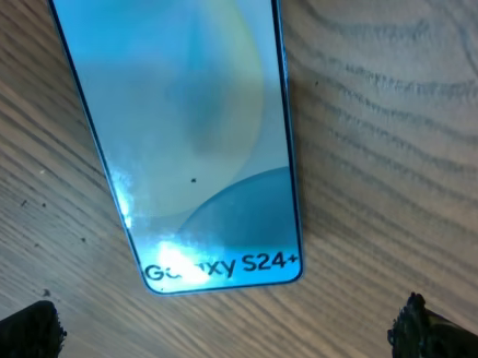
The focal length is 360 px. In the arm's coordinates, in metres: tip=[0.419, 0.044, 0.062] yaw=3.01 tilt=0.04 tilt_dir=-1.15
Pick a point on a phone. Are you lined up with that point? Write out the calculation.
Phone: pixel (178, 64)
Going straight down, the gripper lands at: (235, 221)
Error right in the picture ≈ -0.020 m
Error up in the picture ≈ 0.061 m
Picture right, in the arm's axes = (cos(yaw), sin(yaw)) = (cos(3.01), sin(3.01)) = (-0.991, 0.131)
Picture up, in the arm's axes = (-sin(yaw), cos(yaw)) = (-0.131, -0.991)
Move = error right · picture right + error up · picture up = -0.020 · (-0.991, 0.131) + 0.061 · (-0.131, -0.991) = (0.012, -0.063) m
Goal = tip + move = (0.419, 0.044) + (0.012, -0.063) = (0.431, -0.019) m
Distance to move = √(0.012² + (-0.063)²) = 0.064 m
Lined up (within 0.02 m)? 0.064 ≥ 0.02, so no
